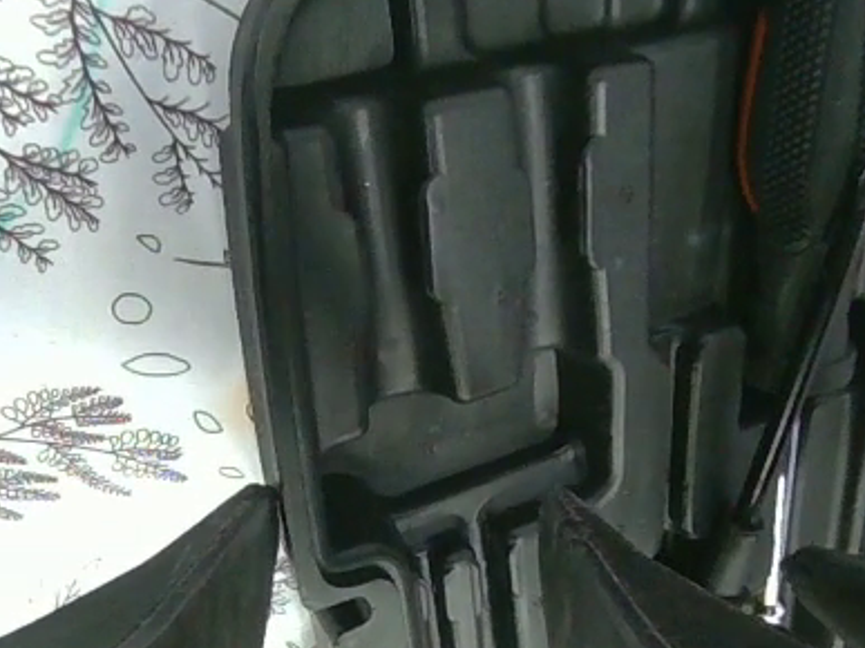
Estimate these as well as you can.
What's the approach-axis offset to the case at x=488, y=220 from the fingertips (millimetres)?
29 mm
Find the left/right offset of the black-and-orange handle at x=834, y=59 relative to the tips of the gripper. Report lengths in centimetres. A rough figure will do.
7 cm right
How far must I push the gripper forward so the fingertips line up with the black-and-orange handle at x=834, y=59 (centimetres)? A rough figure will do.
6 cm
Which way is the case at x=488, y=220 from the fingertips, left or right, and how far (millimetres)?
14 mm right
